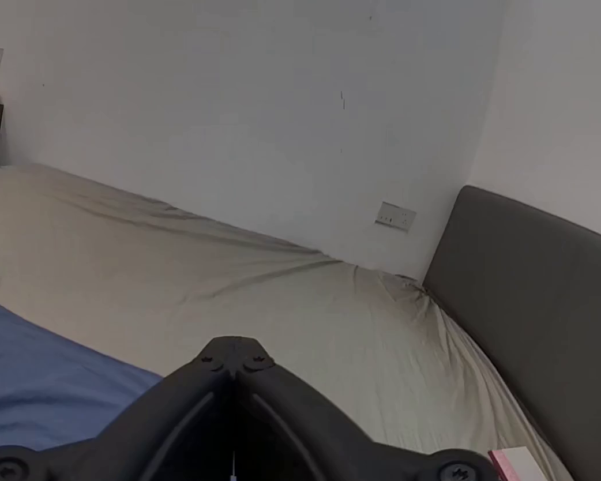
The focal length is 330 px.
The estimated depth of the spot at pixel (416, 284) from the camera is 148.4 cm.
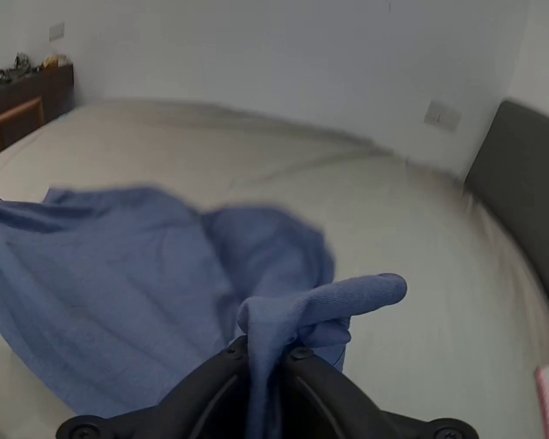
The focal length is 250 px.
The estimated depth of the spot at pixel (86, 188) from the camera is 45.1 cm.
